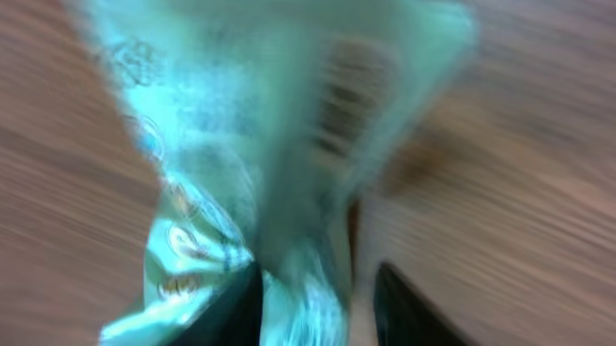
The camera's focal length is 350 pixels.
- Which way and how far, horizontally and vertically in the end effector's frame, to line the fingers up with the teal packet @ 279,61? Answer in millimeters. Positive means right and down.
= (-10, -54)
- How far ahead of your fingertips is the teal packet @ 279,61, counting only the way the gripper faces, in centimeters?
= 2.3
